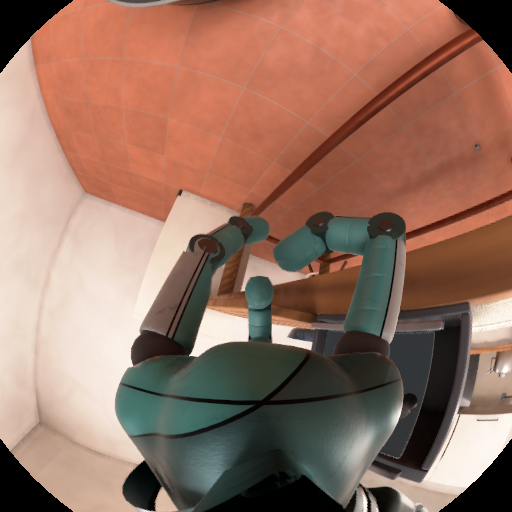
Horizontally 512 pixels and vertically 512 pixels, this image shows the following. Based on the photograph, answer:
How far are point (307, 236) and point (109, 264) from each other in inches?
82.34

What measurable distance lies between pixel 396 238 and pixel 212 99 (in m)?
0.885

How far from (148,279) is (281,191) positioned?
36.62 inches

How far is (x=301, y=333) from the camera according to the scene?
1.822 feet

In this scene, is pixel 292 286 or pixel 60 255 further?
pixel 60 255

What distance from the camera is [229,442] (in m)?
0.017

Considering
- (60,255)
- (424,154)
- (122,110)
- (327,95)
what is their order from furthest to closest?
(60,255) → (122,110) → (424,154) → (327,95)

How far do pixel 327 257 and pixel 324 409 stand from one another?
1580 millimetres

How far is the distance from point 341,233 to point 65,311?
2.350m

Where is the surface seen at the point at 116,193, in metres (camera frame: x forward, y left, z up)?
(1.455, 1.387, 0.621)

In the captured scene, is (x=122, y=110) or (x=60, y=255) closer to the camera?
(x=122, y=110)

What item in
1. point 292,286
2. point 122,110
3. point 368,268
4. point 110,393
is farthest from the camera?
point 110,393

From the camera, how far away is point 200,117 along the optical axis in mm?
694

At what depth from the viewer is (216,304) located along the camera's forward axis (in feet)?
0.993

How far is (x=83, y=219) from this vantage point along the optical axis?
4.780 ft

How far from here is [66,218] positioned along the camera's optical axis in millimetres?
1294

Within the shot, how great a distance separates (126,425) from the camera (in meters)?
0.026

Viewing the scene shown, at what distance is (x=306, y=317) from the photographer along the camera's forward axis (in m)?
0.220

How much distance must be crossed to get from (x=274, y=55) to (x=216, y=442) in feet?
2.652

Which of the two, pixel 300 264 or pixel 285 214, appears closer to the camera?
pixel 300 264

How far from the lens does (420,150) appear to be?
20.81 inches

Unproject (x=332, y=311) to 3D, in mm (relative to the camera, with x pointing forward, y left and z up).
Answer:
(205, -90, -66)

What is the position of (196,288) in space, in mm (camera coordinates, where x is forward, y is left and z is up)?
(68, 22, -12)
